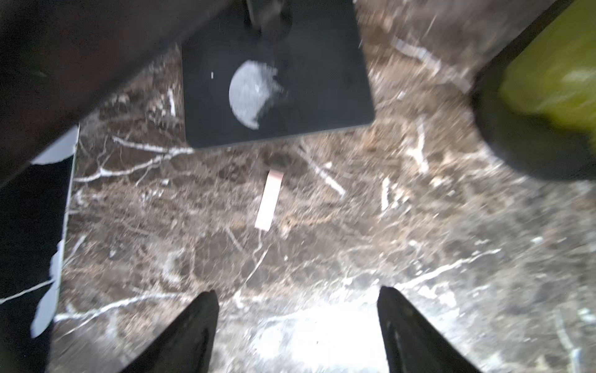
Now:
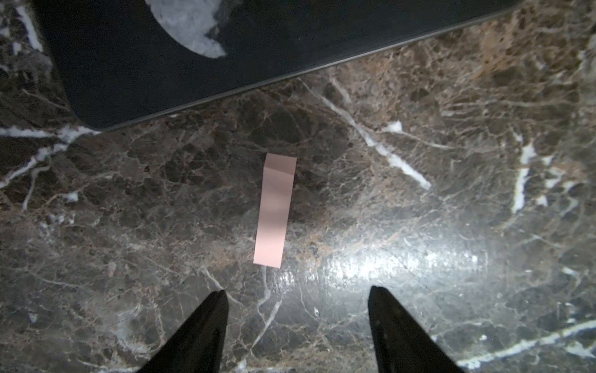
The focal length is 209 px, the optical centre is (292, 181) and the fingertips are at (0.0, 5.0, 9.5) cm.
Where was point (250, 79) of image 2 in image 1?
[267, 137]
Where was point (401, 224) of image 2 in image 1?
[331, 211]
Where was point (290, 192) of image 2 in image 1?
[278, 190]
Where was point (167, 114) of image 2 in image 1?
[226, 147]
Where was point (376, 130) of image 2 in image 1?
[320, 165]
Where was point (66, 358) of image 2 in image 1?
[123, 284]
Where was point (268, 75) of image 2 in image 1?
[275, 136]
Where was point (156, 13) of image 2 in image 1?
[234, 109]
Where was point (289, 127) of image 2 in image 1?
[282, 159]
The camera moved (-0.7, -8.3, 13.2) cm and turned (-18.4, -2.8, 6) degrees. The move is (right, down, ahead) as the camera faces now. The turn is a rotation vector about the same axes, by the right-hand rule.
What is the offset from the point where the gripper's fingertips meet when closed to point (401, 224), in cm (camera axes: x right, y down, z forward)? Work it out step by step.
Match in image 1: (331, 211)
Lens distortion: small
Without the rotation = (331, 211) rotated by (18.4, 2.8, -6) degrees = (342, 138)
Parallax in y = 138 - 224 = -86 px
Pixels from centre = 138 - 181 = -43 px
Depth = (focal length * move down - pixels from centre * move ahead) / parallax = (209 * (-8.3) - (-43) * 13.2) / (-86) = (-1734.7 - (-567.6)) / (-86) = -1167.1 / (-86) = 13.6 cm
Right of the camera ~ 7.1 cm
Down from the camera ~ 2.6 cm
Offset = (right, down, depth) - fingertips = (7.1, 2.6, 13.6) - (0.0, 5.0, 9.5) = (7.1, -2.4, 4.1) cm
Between the fingers? no
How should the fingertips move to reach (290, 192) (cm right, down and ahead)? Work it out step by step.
Match in image 1: (278, 190)
Lens distortion: small
Without the rotation = (278, 190) rotated by (18.4, 2.8, -6) degrees = (285, 122)
Parallax in y = 122 - 192 = -70 px
Pixels from centre = 122 - 181 = -59 px
Depth = (focal length * move down - pixels from centre * move ahead) / parallax = (209 * (-8.3) - (-59) * 13.2) / (-70) = (-1734.7 - (-778.8)) / (-70) = -955.9 / (-70) = 13.7 cm
Right of the camera = (x - centre x) * depth / focal length = (290 - 292) * 13.7 / 209 = -0.1 cm
Down from the camera = (y - centre y) * depth / focal length = (192 - 181) * 13.7 / 209 = 0.7 cm
Offset = (right, down, depth) - fingertips = (-0.1, 0.7, 13.7) - (0.0, 5.0, 9.5) = (-0.1, -4.3, 4.2) cm
Between the fingers? no
